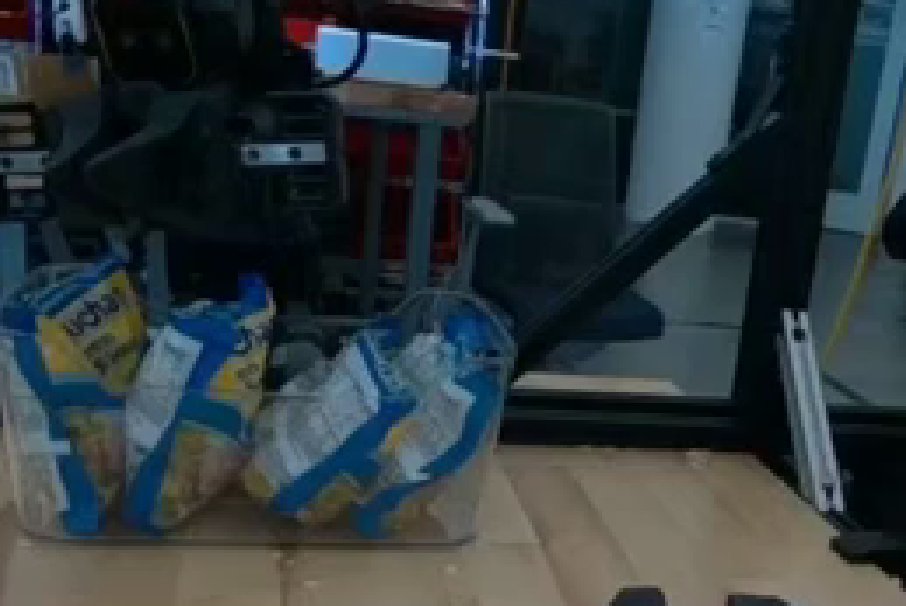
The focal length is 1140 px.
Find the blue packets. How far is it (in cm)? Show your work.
Location: (194, 415)
Edge pixels: (161, 531), (218, 303)
Span in the image = sqrt((218 - 161)**2 + (531 - 303)**2) = 235 px
True span ~ 12.0 cm
Depth = focal length * true span / span in the image = 1140 * 12.0 / 235 = 58.2 cm
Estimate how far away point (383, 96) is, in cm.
262.9
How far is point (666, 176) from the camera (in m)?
4.887
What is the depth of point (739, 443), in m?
0.839
